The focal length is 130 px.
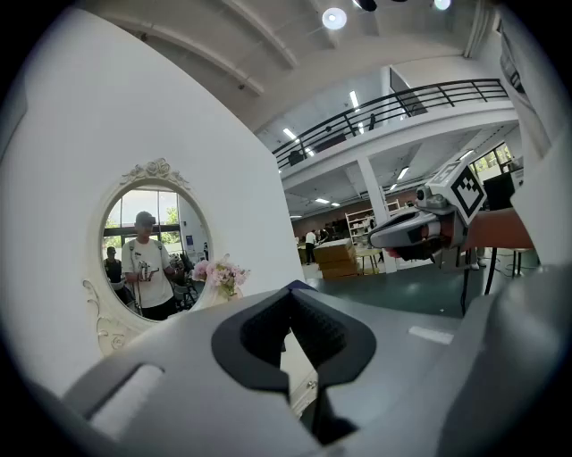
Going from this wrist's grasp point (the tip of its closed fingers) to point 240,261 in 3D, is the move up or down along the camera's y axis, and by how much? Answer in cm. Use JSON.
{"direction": "down", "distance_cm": 14.5}

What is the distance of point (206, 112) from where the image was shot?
66.4cm

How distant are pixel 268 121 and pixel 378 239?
421.8 centimetres

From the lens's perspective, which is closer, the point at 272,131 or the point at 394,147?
the point at 394,147

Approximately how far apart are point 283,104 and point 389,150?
108.63 inches

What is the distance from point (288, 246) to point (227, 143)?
0.934m

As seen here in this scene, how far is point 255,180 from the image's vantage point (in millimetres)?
981

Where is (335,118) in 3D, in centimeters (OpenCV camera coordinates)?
(108.9, -249.6, 255.3)

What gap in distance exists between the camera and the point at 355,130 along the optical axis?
101.87 inches

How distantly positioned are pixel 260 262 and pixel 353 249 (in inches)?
114.01

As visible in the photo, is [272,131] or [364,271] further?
[272,131]

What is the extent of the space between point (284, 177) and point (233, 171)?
275.9 centimetres

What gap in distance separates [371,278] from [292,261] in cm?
213.0

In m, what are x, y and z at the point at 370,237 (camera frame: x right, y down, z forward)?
(0.119, 0.018, 0.179)

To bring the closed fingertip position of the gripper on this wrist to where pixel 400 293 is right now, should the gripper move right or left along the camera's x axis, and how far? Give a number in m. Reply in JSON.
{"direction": "right", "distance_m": 1.628}

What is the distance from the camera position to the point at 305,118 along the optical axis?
3.106 meters

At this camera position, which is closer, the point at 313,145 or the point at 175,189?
the point at 175,189

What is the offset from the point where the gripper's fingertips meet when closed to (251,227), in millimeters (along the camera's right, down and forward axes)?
(-244, -43, 734)

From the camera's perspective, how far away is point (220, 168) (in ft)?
2.337

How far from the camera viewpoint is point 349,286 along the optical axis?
2369mm

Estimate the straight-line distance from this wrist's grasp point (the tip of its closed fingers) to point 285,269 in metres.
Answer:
0.986

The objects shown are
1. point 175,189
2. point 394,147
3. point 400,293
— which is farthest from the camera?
point 394,147

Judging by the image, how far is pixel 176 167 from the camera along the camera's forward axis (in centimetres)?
48.0

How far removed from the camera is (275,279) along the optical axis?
925 mm

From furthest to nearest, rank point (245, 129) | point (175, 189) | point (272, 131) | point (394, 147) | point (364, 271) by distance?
point (272, 131) > point (364, 271) > point (394, 147) > point (245, 129) > point (175, 189)

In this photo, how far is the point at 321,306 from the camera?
0.077 metres

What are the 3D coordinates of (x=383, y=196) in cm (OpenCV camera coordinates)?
(186.4, -56.3, 229.9)
